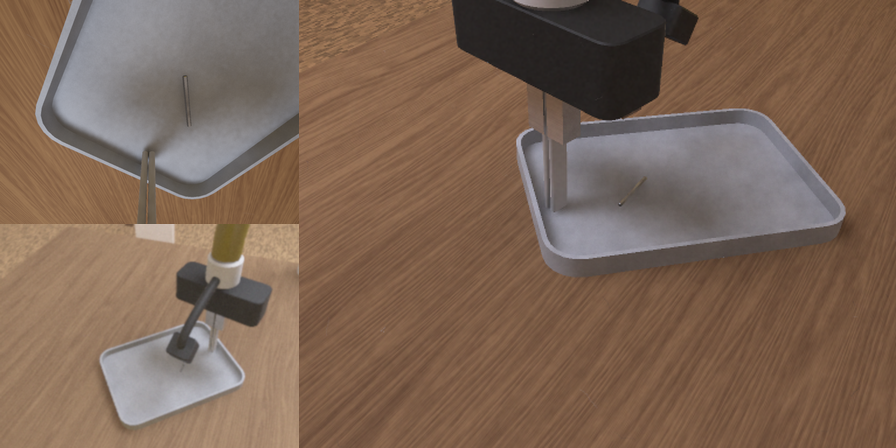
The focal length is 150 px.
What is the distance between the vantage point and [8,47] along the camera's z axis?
3.89 inches

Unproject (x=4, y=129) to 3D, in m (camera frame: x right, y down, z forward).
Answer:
(-0.128, 0.015, 0.132)

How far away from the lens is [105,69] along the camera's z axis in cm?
10.2

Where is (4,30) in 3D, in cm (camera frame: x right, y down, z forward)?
(-9.1, -5.1, 9.4)

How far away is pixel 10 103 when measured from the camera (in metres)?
0.119

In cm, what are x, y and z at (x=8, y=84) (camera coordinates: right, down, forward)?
(-10.5, -2.0, 11.2)

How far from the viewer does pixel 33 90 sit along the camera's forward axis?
114mm

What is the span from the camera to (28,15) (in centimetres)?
9.0

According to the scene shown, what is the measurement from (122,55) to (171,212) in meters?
0.200

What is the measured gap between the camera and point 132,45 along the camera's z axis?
0.095 metres

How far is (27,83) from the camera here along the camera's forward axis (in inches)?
4.38

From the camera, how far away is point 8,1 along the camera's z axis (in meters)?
0.087

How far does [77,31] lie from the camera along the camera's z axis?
0.288 ft
